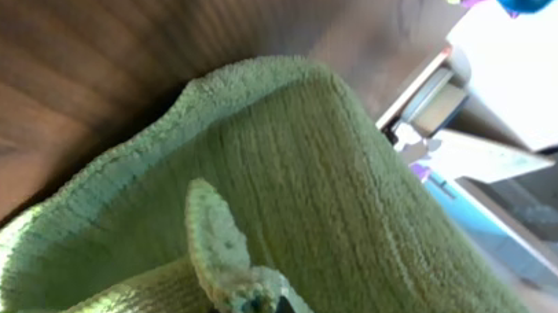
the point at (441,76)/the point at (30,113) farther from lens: the point at (441,76)
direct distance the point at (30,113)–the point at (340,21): 18.4 cm
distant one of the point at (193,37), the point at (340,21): the point at (340,21)
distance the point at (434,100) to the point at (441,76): 6.7 cm
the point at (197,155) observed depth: 15.8 cm
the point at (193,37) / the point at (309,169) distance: 5.8 cm
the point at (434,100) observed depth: 123.2 cm
